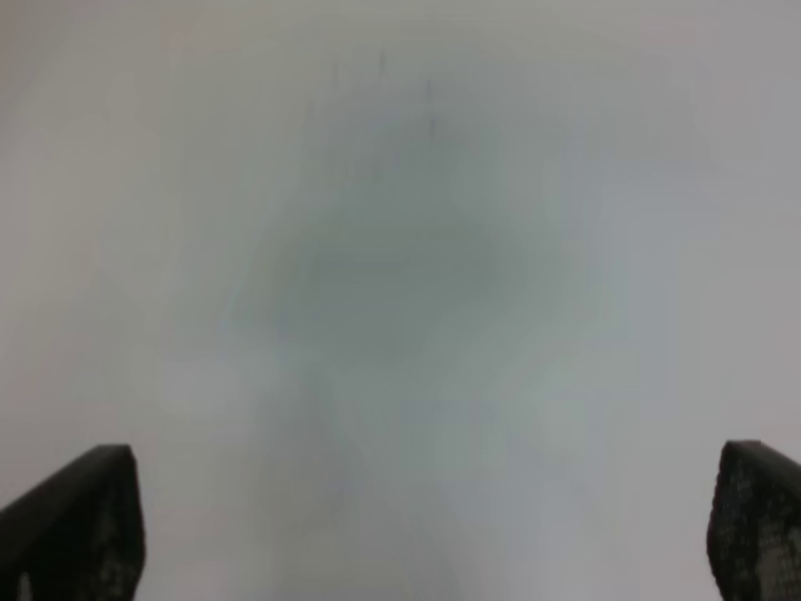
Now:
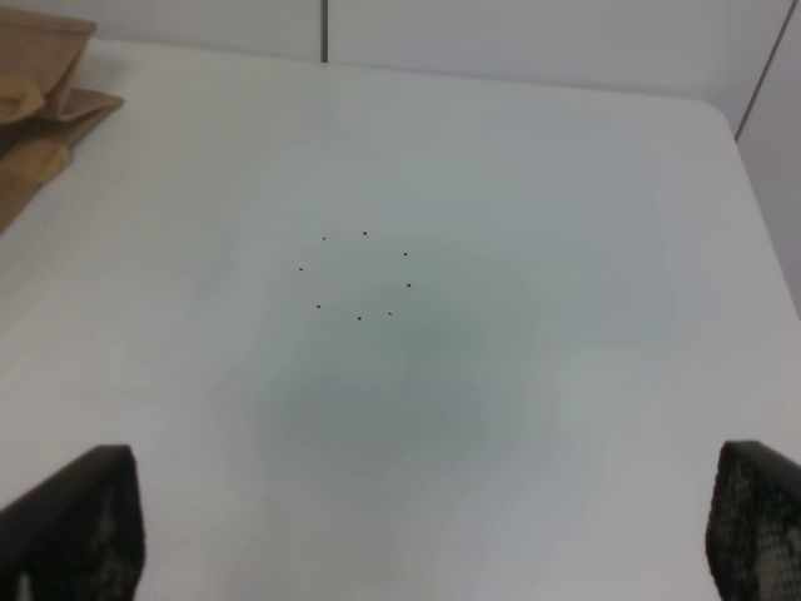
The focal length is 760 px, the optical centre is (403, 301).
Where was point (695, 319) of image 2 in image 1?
[755, 150]
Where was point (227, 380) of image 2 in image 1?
[226, 227]
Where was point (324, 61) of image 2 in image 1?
out of view
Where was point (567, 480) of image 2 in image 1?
[599, 338]
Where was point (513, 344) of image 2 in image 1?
[546, 183]
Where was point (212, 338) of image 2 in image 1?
[206, 178]
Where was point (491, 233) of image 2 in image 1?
[524, 45]
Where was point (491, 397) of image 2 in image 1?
[518, 246]
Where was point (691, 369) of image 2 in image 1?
[746, 210]
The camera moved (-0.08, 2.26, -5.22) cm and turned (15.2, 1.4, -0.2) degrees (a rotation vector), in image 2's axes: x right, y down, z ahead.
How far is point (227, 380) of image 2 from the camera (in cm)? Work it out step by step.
Same point in image 1: (226, 227)
Lens distortion: small
Corrected for the turn = (226, 227) rotated by (-15.2, -1.4, 0.2) degrees = (204, 430)
Parallax in y = 430 - 380 = 50 px
Pixels from centre = 430 - 301 = 129 px
Depth = (focal length × move down - pixels from centre × move ahead) / parallax = (760 × 2.26 - 129 × (-5.22)) / 50 = (1717.6 - (-673.38)) / 50 = 2390.98 / 50 = 47.8 cm
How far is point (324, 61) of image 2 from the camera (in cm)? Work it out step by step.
Same point in image 1: out of view, so can't triangulate
Depth ≈ 73.8 cm
